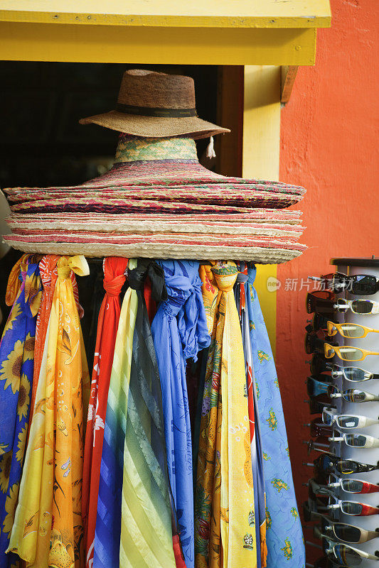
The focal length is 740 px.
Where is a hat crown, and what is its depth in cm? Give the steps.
Position in the image: (156, 90)
Endpoints: (120, 86), (194, 94)
Size in pixels = √((194 − 120)² + (94 − 86)²) = 74 px
Real size ≈ 17.8 cm
Distance from the camera = focal length × real size ÷ size in pixels = 740 × 17.8 ÷ 74 = 178.0 cm
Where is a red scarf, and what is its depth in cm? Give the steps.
Position in the image: (101, 395)
Endpoints: (86, 565), (114, 256)
Size in pixels = √((114 − 86)² + (565 − 256)²) = 310 px
Real size ≈ 67.1 cm
Distance from the camera = focal length × real size ÷ size in pixels = 740 × 67.1 ÷ 310 = 160.2 cm
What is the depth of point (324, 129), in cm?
214.6
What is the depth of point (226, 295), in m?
1.643
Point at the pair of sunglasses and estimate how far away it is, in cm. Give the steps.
Position in the image: (338, 393)
Endpoints: (306, 385), (378, 400)
Size in pixels = √((378 − 306)² + (400 − 385)²) = 74 px
Real size ≈ 17.4 cm
Distance from the camera = focal length × real size ÷ size in pixels = 740 × 17.4 ÷ 74 = 174.0 cm
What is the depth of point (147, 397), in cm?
153.4
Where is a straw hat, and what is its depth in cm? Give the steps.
Position in the image: (156, 107)
Endpoints: (82, 118), (228, 130)
Size in pixels = √((228 − 82)² + (130 − 118)²) = 146 px
Real size ≈ 35.1 cm
Distance from the camera = focal length × real size ÷ size in pixels = 740 × 35.1 ÷ 146 = 177.9 cm
